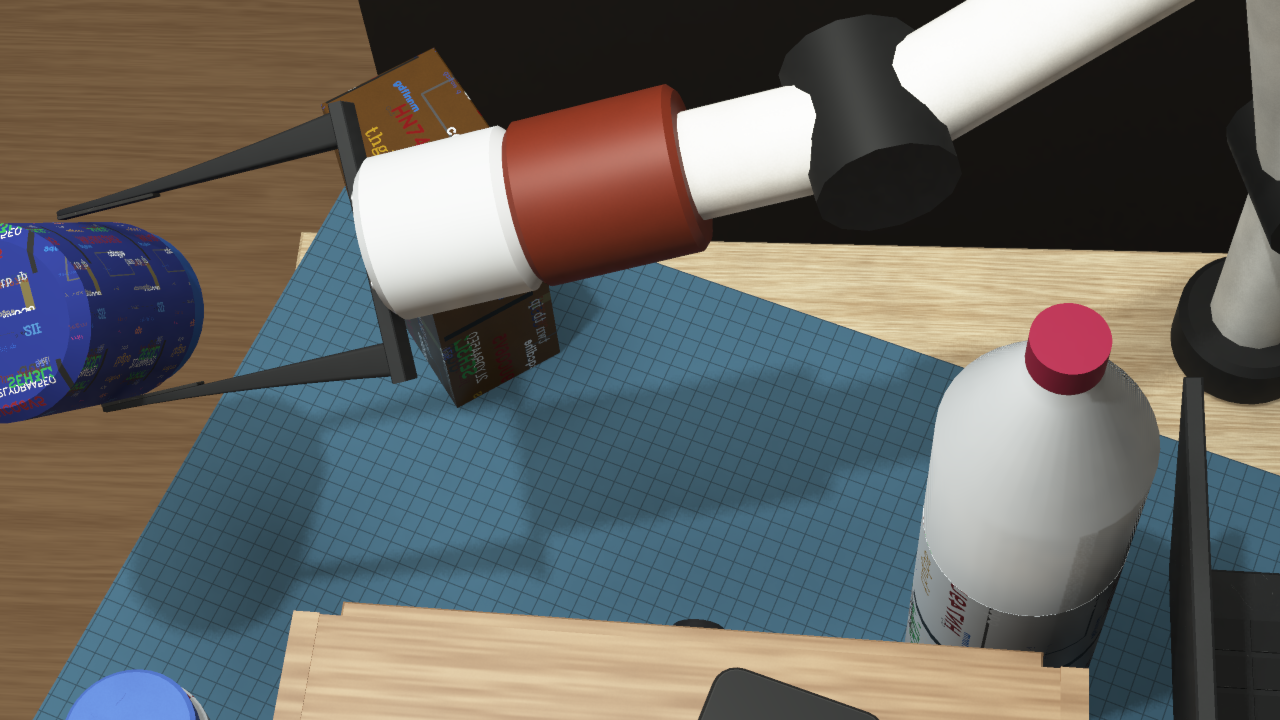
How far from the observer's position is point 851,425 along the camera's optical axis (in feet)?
3.73

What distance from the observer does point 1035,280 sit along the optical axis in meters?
1.18

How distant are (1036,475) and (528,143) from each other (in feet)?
0.76

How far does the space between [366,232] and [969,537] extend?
26.7 centimetres

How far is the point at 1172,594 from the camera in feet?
3.42

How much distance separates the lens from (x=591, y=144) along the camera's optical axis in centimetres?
83.1

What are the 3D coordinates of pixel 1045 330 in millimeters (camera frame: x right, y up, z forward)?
(148, 11, 804)

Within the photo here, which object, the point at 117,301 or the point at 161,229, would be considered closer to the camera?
the point at 117,301

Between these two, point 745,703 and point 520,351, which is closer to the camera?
point 745,703

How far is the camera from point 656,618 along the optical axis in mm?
1092

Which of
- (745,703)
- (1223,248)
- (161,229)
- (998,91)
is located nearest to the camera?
(998,91)

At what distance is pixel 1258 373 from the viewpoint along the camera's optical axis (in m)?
1.10

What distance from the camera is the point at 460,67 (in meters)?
1.46

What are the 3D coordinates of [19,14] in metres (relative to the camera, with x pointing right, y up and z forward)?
(-0.653, 0.363, 2.321)

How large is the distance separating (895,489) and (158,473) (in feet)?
3.59

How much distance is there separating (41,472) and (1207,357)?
1.27 metres

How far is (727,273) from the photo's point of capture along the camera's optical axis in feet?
3.90

